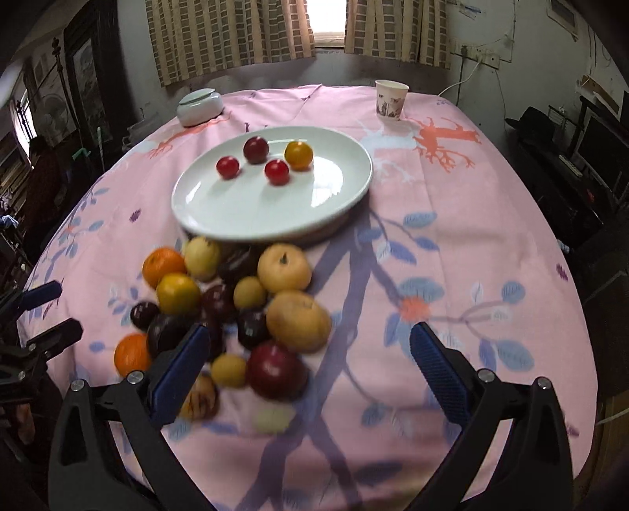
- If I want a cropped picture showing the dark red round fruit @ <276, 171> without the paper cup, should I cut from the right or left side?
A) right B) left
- A)
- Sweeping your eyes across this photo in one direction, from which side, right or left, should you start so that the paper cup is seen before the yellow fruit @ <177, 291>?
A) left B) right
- B)
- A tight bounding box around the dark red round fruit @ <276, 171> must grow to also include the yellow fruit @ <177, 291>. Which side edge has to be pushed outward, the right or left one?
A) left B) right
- A)
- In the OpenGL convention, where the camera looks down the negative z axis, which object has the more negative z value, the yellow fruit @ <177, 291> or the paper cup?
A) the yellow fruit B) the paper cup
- B)
